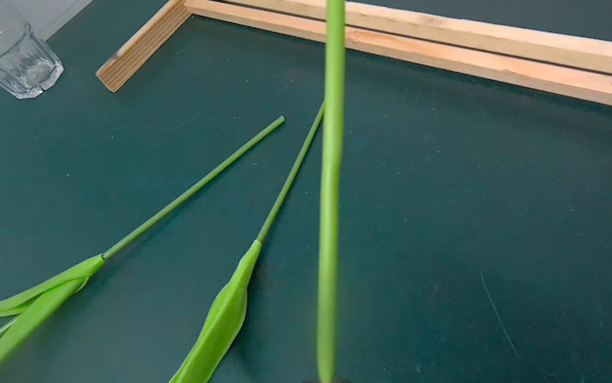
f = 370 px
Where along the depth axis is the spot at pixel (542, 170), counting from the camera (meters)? 0.245 m.
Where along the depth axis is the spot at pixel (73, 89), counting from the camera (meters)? 0.458 m.
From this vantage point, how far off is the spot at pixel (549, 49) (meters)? 0.251 m.
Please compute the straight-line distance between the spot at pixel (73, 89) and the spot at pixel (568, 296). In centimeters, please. 52.6 cm.
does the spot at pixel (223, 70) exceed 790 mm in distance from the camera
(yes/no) No.
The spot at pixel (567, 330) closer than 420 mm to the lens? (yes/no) Yes.
